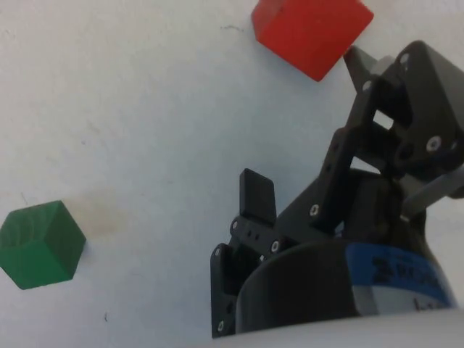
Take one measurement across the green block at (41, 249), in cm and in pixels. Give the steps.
Actual span ≈ 6.7 cm
Edge pixels: (32, 207), (49, 283)
Apparent span = √((49 - 32)² + (283 - 207)²) = 78 px
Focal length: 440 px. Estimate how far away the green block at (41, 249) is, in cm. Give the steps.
Distance from the camera = focal length · actual span / apparent span = 440 · 6.7 / 78 = 37.8 cm
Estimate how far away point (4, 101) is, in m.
0.33
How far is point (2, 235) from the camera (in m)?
0.36
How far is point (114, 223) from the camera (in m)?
0.40
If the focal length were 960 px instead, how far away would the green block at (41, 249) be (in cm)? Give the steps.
Distance from the camera = focal length · actual span / apparent span = 960 · 6.7 / 78 = 82.5 cm
